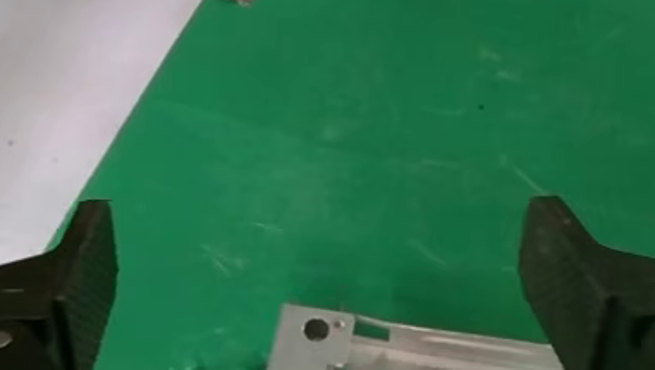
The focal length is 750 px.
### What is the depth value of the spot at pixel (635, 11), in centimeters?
36.5 centimeters

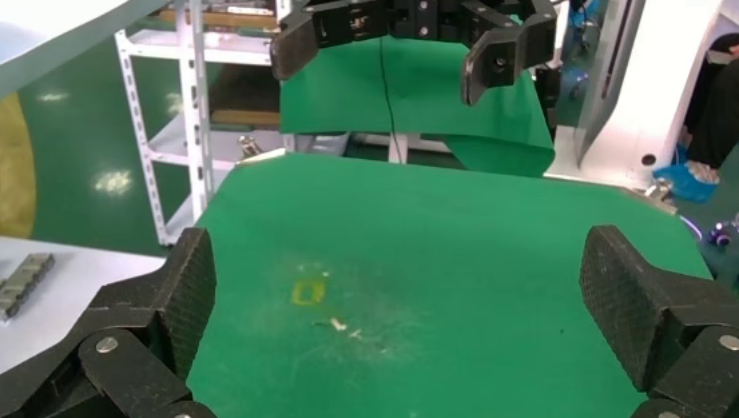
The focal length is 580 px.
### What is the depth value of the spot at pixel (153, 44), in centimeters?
160.3 centimeters

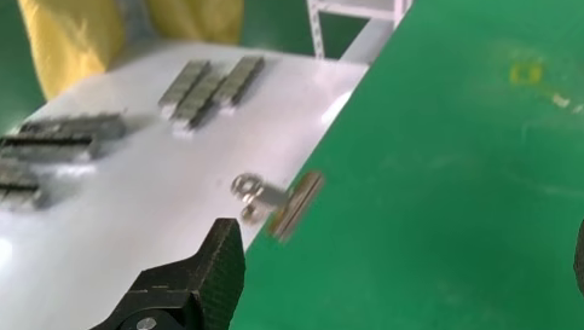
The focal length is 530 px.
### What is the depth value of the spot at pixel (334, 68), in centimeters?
81.9 centimeters

